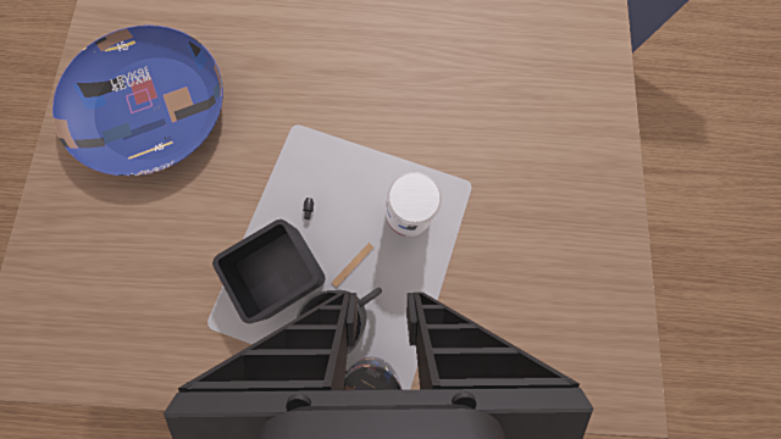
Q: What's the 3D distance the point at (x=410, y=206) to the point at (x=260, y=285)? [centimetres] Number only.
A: 27.0
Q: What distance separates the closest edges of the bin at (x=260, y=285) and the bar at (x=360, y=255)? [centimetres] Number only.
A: 1.1
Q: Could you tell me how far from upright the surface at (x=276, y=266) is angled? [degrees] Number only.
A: 90
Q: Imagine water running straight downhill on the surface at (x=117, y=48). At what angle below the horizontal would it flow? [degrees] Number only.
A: 39
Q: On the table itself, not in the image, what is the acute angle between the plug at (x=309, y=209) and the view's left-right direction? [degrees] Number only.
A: 87
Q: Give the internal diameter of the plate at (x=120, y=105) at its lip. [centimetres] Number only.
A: 26.5
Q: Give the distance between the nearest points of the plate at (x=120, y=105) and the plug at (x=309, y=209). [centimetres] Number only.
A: 18.4
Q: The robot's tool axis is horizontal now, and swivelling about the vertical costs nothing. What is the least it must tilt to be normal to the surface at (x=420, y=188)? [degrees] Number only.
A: 90
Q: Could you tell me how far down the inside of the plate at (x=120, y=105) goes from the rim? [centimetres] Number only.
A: 3.2
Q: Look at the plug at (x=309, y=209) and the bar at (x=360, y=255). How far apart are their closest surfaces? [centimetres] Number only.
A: 9.5
